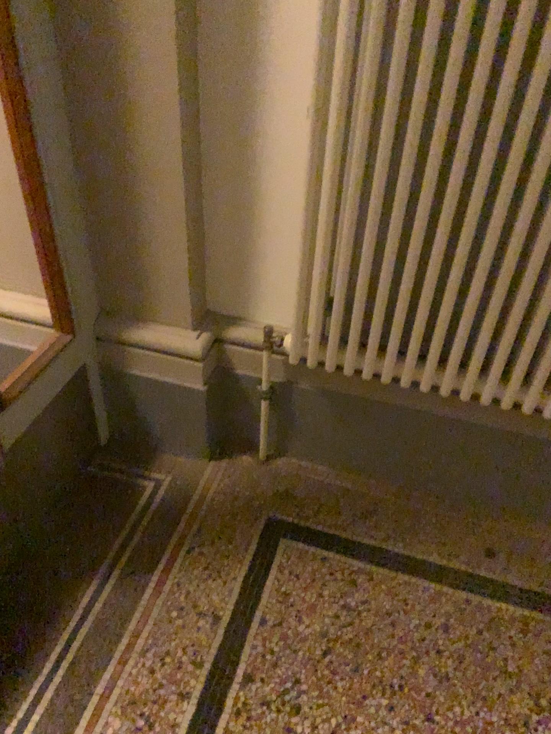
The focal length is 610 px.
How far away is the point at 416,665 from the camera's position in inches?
54.1

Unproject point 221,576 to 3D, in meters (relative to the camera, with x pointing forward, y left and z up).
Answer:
(1.52, 0.13, -0.54)

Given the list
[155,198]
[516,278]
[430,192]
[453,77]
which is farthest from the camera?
[155,198]

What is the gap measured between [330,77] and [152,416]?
1.02m

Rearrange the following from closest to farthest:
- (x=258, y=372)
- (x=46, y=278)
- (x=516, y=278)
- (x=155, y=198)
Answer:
(x=516, y=278) → (x=155, y=198) → (x=46, y=278) → (x=258, y=372)

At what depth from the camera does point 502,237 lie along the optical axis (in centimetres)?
121

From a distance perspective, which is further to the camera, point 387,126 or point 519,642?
point 519,642

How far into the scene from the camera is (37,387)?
1.43 meters

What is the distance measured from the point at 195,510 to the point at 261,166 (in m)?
0.92

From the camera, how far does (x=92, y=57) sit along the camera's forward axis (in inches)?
47.7

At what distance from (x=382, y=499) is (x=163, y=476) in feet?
2.07

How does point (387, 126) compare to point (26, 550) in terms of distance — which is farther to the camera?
point (26, 550)

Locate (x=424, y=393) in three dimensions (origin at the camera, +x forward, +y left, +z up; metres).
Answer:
(1.48, -0.36, -0.08)

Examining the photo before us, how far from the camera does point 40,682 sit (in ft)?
4.28

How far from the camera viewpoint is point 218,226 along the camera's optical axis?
1479mm

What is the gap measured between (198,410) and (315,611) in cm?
59

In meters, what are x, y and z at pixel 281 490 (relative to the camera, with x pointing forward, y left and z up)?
(1.75, -0.02, -0.38)

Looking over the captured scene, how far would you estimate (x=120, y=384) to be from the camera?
1700 mm

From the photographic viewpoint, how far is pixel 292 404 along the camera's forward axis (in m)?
1.68

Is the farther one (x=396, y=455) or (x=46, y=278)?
(x=396, y=455)

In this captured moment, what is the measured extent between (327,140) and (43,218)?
2.20 feet

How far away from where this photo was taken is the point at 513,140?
1.07 metres

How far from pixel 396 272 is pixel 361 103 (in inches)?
15.3
